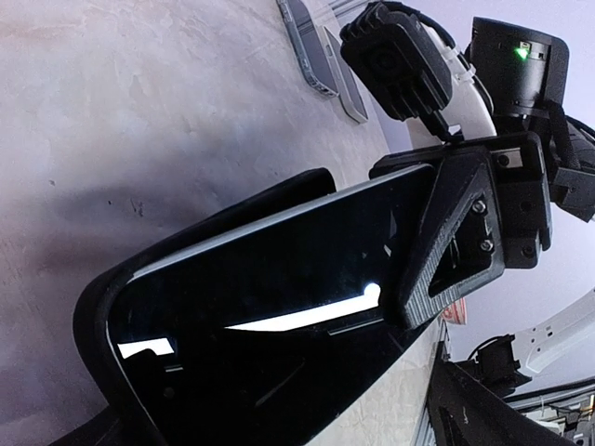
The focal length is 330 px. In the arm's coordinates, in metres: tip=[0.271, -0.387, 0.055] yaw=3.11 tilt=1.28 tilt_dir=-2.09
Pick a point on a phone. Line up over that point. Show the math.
Phone: at (350, 97)
Where the gripper would land: (302, 386)
Error right in the picture ≈ 0.165 m
Error up in the picture ≈ 0.344 m
Picture right, in the arm's axes = (cos(yaw), sin(yaw)) = (cos(3.11), sin(3.11)) = (-1.000, 0.032)
Picture up, in the arm's axes = (-sin(yaw), cos(yaw)) = (-0.032, -1.000)
Move = error right * picture right + error up * picture up = 0.165 * (-1.000, 0.032) + 0.344 * (-0.032, -1.000) = (-0.176, -0.339) m
New position = tip + move = (0.271, -0.387) + (-0.176, -0.339) = (0.095, -0.726) m
Distance to move = sqrt((-0.176)^2 + (-0.339)^2) = 0.382 m
Lined up to begin with (within 0.02 m)? 0.382 >= 0.02, so no
